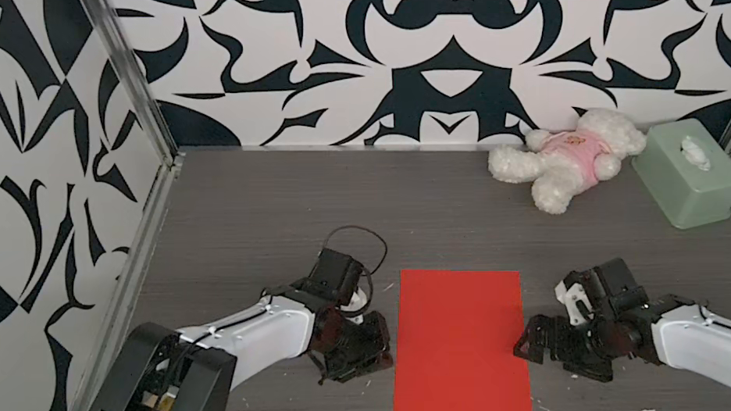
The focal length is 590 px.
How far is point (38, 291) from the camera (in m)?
0.869
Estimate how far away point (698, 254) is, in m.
1.081
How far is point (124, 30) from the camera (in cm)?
103.8
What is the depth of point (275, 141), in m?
1.245
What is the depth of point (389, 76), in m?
1.134
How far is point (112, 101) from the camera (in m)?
1.070
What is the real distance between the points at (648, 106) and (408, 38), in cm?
50.3
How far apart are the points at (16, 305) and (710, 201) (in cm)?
112.2
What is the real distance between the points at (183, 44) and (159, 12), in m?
0.070
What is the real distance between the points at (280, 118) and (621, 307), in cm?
77.7
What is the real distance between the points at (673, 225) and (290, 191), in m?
0.751
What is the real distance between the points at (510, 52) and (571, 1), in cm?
13.8
